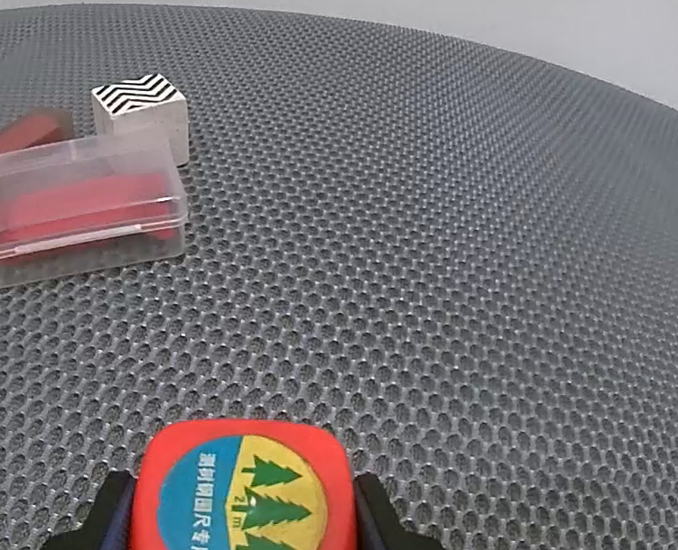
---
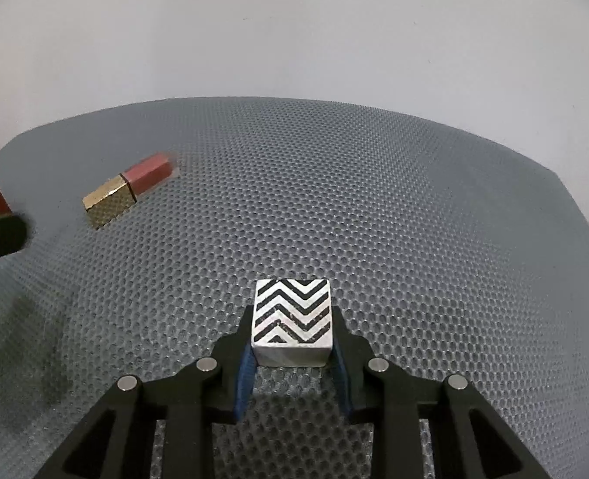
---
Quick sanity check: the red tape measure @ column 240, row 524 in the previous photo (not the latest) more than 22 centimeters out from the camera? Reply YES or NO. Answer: NO.
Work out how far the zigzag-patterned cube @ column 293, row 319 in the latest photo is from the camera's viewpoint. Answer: Roughly 9.9 centimeters.
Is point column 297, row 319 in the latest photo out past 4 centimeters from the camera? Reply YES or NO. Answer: YES.
